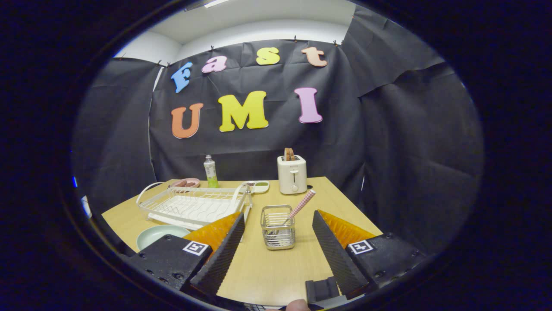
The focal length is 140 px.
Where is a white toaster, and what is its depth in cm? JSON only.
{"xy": [292, 169], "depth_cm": 58.2}
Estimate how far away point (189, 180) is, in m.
0.81
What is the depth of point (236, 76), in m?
0.85
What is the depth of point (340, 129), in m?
0.88
